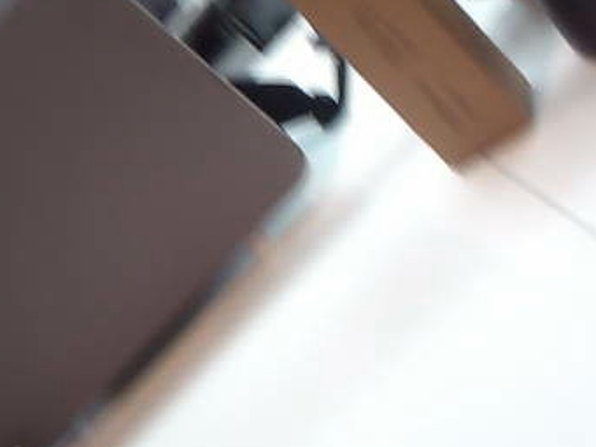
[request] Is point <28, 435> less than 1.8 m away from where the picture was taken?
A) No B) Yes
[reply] B)
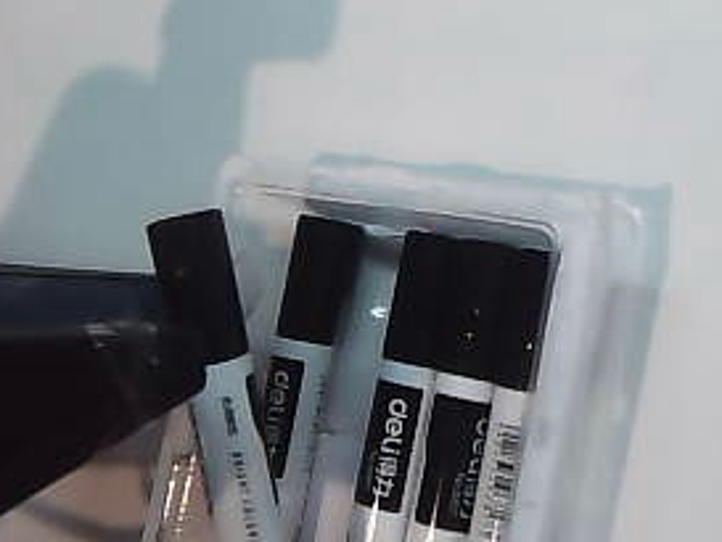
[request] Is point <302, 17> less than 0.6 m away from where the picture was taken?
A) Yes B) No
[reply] A)
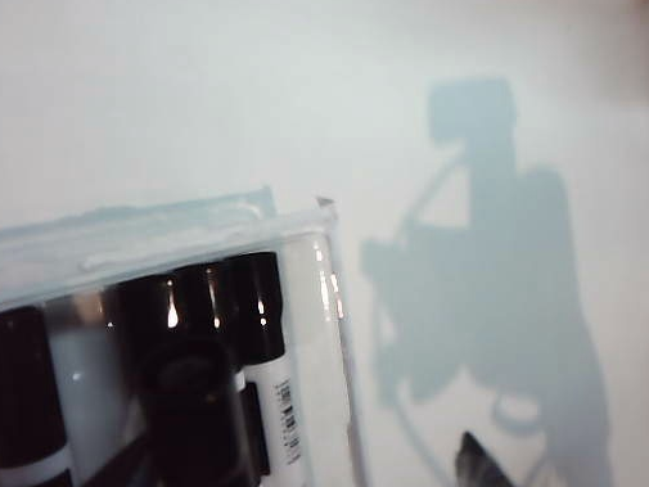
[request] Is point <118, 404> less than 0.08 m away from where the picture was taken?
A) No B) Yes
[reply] A)
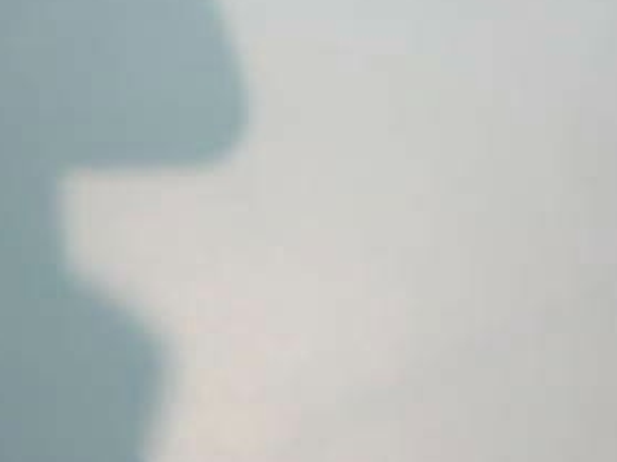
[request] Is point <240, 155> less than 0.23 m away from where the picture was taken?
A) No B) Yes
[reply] B)
